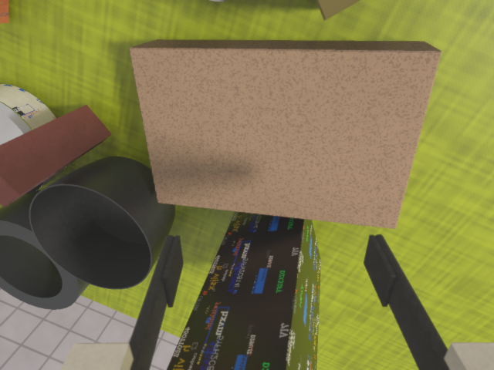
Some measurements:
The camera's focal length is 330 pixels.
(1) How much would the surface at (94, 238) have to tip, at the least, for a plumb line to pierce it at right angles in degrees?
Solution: 82
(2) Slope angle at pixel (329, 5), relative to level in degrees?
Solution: 0
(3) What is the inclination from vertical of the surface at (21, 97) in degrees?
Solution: 0
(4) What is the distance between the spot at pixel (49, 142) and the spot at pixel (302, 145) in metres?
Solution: 0.162
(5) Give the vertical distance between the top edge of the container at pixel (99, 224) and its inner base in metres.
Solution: 0.051
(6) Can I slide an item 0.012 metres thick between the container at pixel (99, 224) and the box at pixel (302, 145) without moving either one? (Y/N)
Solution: N
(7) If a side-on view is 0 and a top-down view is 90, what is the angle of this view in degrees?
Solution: 57
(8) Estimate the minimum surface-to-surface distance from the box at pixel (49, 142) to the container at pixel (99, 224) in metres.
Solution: 0.005
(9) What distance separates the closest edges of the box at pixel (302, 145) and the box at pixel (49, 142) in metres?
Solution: 0.051
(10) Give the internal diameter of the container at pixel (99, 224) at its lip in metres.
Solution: 0.097
